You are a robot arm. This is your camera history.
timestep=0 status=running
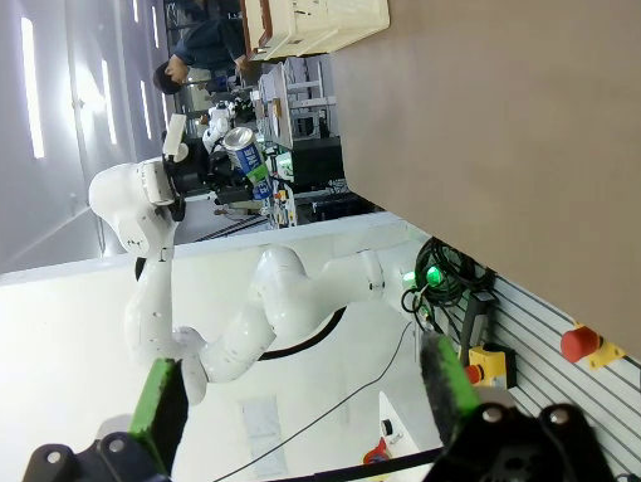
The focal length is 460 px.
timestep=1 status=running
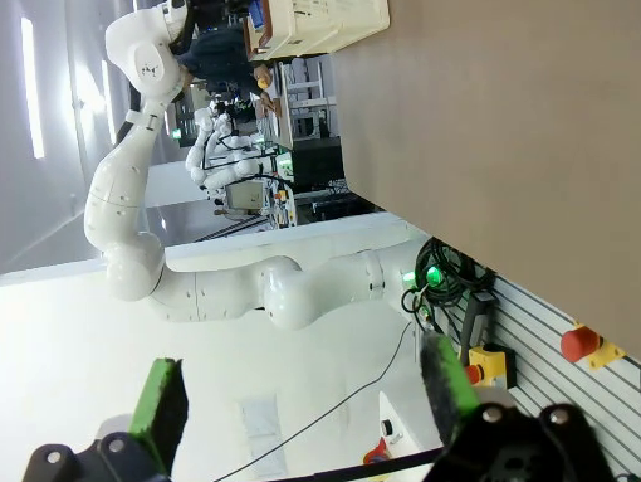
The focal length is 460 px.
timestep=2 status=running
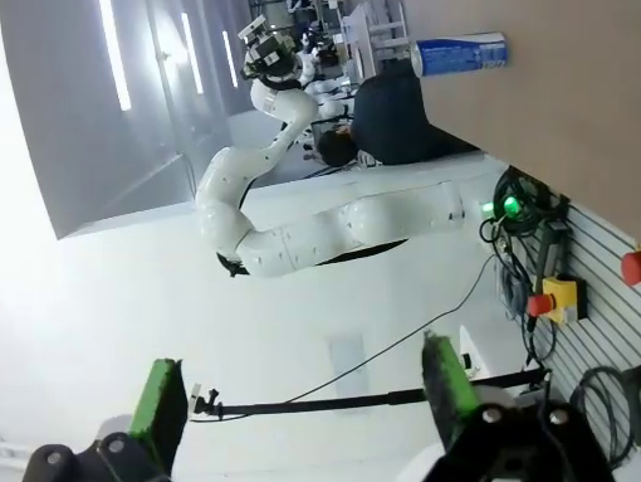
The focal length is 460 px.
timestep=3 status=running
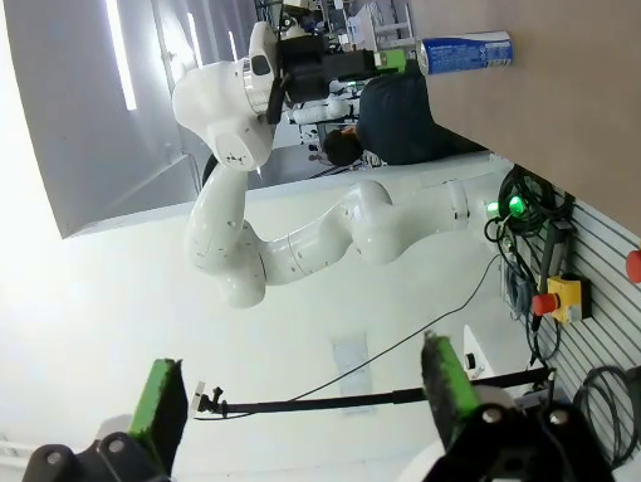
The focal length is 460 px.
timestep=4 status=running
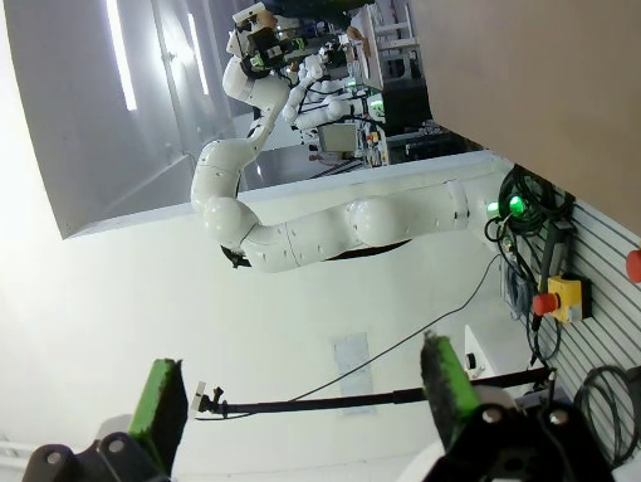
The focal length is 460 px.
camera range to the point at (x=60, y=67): 7.3 ft
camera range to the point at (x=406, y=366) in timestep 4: 7.5 ft
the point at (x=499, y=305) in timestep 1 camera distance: 2.6 ft
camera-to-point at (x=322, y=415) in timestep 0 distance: 7.1 ft
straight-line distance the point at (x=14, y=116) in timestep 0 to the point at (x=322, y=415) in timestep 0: 9.0 ft
